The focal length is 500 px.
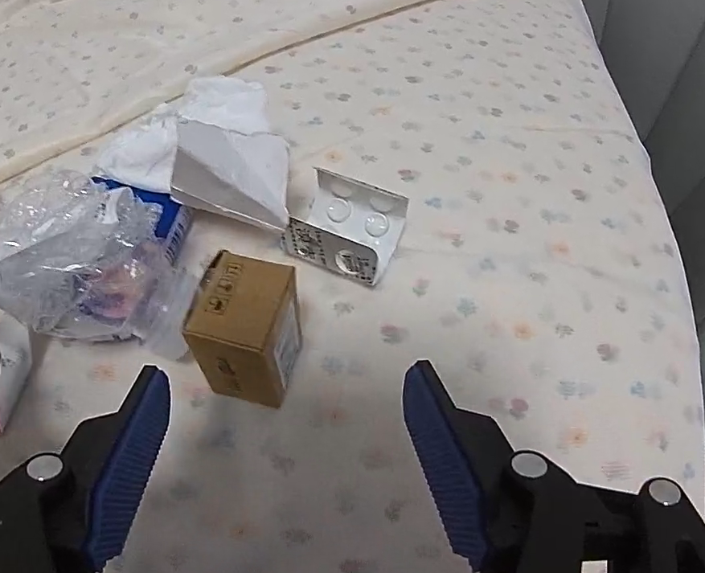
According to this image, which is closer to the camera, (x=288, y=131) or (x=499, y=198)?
(x=499, y=198)

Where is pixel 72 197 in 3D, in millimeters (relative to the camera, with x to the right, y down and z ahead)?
(-111, -34, 172)

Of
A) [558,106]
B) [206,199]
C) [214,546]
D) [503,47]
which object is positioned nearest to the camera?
[214,546]

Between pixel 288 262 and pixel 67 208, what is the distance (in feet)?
0.31

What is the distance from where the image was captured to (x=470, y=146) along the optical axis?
0.823 ft

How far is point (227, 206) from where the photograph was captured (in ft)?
0.58

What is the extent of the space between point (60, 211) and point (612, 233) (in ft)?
0.81

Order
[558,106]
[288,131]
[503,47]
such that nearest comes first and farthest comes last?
[288,131]
[558,106]
[503,47]

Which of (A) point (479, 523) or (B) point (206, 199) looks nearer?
(A) point (479, 523)

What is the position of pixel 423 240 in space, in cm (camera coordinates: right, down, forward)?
(3.1, -2.0, 21.4)

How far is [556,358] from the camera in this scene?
0.599 ft

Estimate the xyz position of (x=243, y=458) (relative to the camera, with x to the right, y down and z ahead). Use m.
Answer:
(-0.036, 0.060, 0.160)

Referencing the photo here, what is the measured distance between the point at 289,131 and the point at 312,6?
139 millimetres

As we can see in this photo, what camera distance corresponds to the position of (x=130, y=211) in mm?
168

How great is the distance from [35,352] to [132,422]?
0.418 feet

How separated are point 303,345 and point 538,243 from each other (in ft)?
0.38

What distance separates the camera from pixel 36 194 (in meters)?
0.17

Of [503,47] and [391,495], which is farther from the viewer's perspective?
[503,47]

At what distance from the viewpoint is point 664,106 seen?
0.48 meters

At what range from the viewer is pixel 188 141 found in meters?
0.16

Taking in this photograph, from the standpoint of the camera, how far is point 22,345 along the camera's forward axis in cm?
17.4

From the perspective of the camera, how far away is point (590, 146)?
0.26 metres

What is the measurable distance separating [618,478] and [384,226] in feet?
0.46
